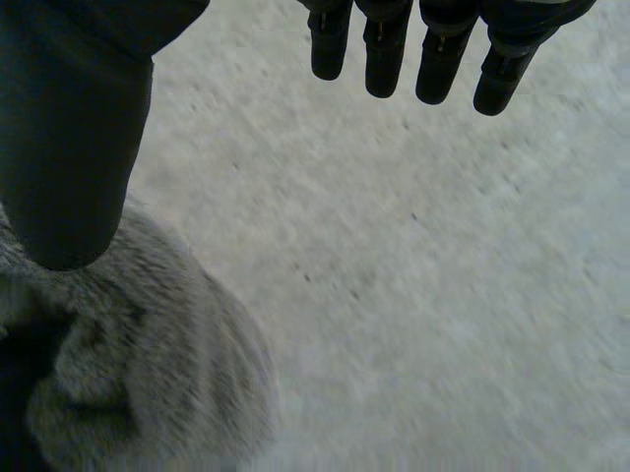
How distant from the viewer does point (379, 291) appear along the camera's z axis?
57.3 centimetres

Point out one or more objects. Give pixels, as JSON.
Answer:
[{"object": "grey cloth", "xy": [148, 374]}]

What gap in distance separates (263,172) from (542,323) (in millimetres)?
480

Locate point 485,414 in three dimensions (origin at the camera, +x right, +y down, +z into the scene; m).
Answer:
(0.270, 0.283, 0.597)

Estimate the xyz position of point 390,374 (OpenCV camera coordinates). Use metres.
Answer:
(0.119, 0.214, 0.585)

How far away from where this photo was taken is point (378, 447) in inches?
23.40

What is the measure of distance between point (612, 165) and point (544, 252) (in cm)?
16.3

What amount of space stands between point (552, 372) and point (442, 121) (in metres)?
0.423

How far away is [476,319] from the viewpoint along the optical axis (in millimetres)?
583

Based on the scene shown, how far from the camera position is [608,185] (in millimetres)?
575

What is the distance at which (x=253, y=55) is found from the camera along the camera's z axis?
21.16 inches

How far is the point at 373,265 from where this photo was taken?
0.570 m

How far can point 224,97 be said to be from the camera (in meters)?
0.540

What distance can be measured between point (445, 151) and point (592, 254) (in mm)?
277

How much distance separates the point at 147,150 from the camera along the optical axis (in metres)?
0.543
